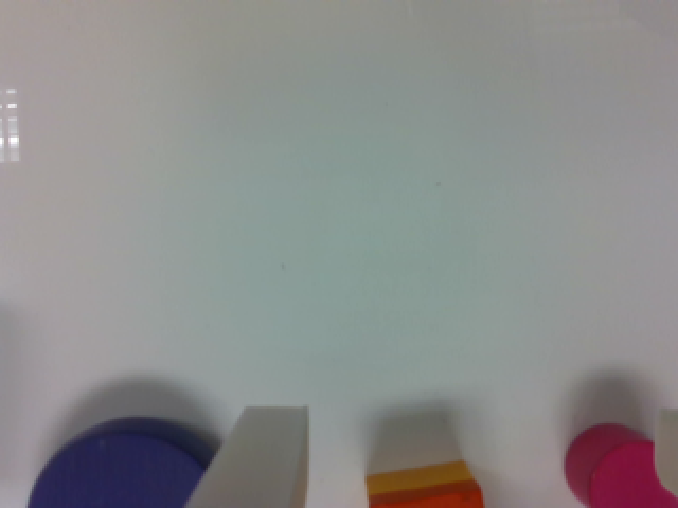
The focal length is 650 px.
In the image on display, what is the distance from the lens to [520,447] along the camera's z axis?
25.3 centimetres

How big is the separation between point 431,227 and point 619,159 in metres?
0.077

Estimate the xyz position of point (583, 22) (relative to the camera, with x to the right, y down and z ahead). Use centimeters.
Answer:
(9.4, -8.9, 25.2)

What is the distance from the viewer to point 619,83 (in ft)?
0.827

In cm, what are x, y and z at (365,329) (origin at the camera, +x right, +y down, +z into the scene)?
(1.0, 3.0, 25.3)

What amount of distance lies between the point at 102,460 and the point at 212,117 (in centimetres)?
13.3

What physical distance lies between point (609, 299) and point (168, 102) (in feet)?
0.612

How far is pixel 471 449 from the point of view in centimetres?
25.3

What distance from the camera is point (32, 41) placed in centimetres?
25.3

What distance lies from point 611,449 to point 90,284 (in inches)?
8.01

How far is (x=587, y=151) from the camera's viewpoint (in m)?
0.252

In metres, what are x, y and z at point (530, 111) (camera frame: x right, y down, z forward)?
(0.074, -0.055, 0.252)

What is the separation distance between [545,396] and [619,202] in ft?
0.264

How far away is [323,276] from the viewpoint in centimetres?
25.3

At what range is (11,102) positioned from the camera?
0.830ft

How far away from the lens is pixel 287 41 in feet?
0.829

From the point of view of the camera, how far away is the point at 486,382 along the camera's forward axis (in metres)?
0.253

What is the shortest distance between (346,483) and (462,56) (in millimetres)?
172
